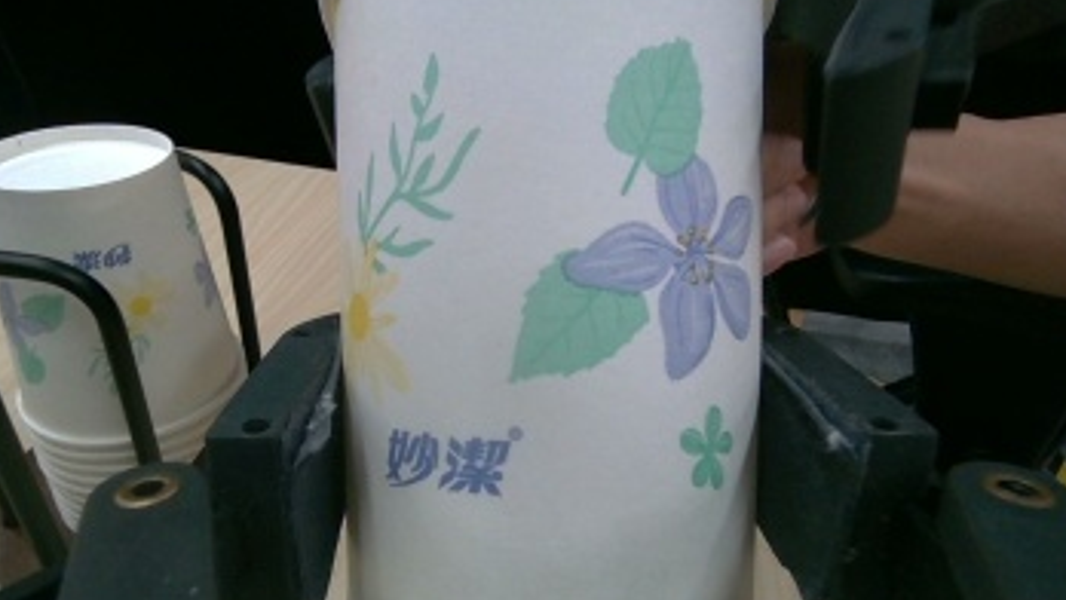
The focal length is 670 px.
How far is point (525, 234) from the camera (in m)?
0.070
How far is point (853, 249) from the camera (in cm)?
39.9
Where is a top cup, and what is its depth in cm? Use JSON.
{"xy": [81, 200], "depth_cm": 17.2}
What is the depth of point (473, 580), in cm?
7.4
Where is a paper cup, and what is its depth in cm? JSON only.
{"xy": [549, 105], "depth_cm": 6.9}
